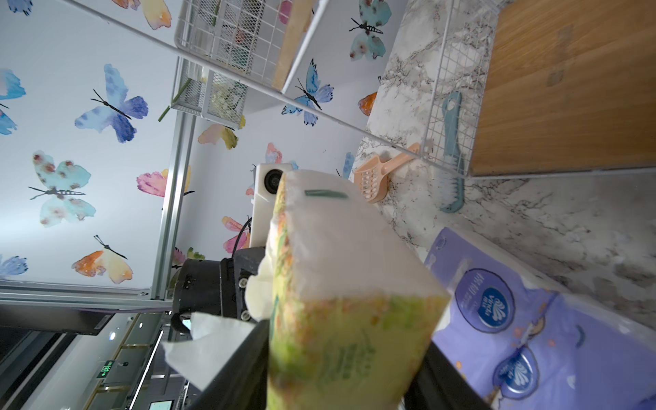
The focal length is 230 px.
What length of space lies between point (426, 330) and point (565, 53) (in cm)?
28.8

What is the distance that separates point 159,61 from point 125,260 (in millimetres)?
437

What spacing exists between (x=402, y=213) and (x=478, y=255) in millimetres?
187

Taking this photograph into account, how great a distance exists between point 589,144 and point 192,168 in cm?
65.2

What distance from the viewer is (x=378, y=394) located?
0.224 ft

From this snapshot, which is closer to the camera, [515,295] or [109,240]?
[515,295]

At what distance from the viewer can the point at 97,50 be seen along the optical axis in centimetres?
44.6

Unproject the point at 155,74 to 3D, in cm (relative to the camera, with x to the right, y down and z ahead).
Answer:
(-36.7, -25.3, 48.2)

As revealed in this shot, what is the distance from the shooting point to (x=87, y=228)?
522 millimetres

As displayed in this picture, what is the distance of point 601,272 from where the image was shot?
172 mm

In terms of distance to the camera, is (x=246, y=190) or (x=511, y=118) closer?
(x=511, y=118)

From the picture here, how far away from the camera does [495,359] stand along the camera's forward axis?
6.99 inches

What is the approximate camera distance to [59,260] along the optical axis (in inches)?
20.47

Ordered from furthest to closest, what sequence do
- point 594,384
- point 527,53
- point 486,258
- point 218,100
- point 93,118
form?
1. point 93,118
2. point 218,100
3. point 527,53
4. point 486,258
5. point 594,384

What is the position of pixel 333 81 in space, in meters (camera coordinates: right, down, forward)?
(0.010, -0.289, 0.581)

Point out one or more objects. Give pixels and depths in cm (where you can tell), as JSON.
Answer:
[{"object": "yellow-green tissue pack", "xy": [347, 284]}, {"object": "teal brush", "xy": [451, 152], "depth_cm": 31.6}]

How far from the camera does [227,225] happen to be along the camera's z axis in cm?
61.5

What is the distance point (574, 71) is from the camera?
199mm
